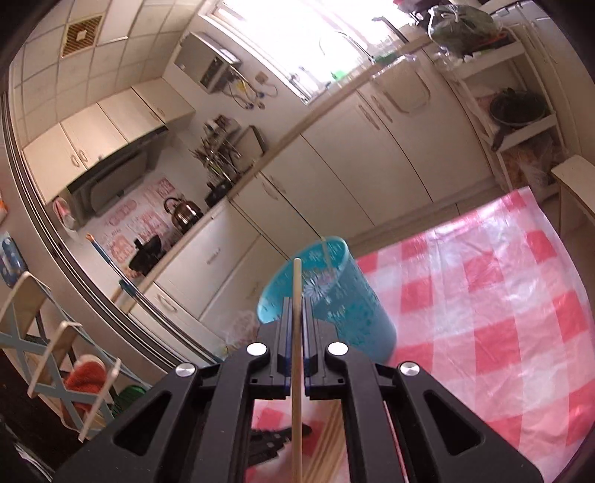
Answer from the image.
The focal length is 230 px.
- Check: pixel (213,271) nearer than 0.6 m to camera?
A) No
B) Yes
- A
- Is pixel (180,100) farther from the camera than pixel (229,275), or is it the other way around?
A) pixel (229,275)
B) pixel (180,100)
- B
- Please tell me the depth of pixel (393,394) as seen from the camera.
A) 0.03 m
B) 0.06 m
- B
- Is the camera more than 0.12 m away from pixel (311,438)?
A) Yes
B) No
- A
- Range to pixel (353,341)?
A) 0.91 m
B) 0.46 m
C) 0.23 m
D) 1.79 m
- C
